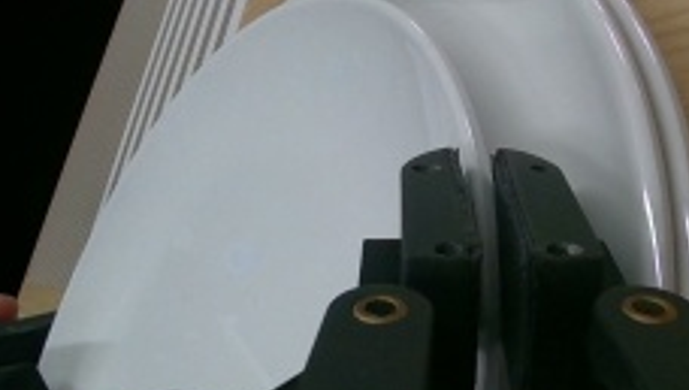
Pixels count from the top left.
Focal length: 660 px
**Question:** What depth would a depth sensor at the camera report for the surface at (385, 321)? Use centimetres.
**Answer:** 6.8 cm

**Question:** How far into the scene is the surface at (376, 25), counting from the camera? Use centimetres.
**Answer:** 16.3 cm

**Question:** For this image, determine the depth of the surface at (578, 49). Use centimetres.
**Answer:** 11.1 cm

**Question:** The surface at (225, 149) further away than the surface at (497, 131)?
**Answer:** yes

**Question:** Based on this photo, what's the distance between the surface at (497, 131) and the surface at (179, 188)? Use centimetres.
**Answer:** 13.6 cm

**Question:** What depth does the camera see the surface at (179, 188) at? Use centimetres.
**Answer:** 23.0 cm

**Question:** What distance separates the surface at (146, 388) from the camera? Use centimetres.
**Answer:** 21.6 cm

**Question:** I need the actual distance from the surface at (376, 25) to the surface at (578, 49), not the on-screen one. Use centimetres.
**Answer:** 6.4 cm

